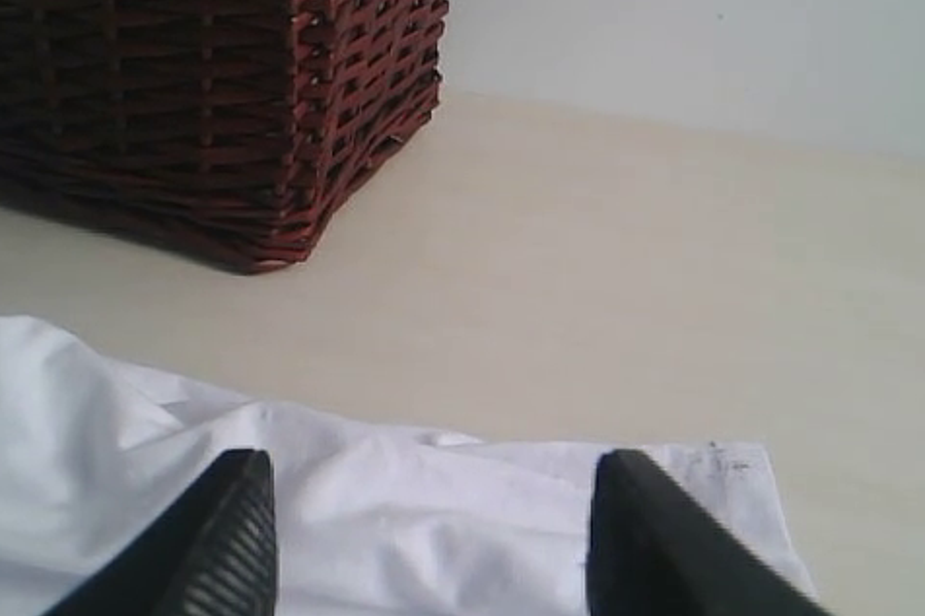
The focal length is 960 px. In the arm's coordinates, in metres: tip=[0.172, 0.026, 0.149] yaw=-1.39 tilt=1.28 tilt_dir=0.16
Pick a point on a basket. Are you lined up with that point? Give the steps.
Basket: at (142, 16)
Going straight down, the gripper lands: below the image
Error right in the image ≈ -0.113 m
Error up in the image ≈ 0.308 m
Image right, in the arm's axes = (cos(yaw), sin(yaw)) = (cos(-1.39), sin(-1.39)) = (0.180, -0.984)
Image up, in the arm's axes = (-sin(yaw), cos(yaw)) = (0.984, 0.180)
Move = error right · image right + error up · image up = -0.113 · (0.180, -0.984) + 0.308 · (0.984, 0.180) = (0.283, 0.167) m
Goal = tip + move = (0.172, 0.026) + (0.283, 0.167) = (0.455, 0.193) m
Distance to move = √(0.283² + 0.167²) = 0.329 m
Lined up (within 0.02 m)? 0.329 ≥ 0.02, so no
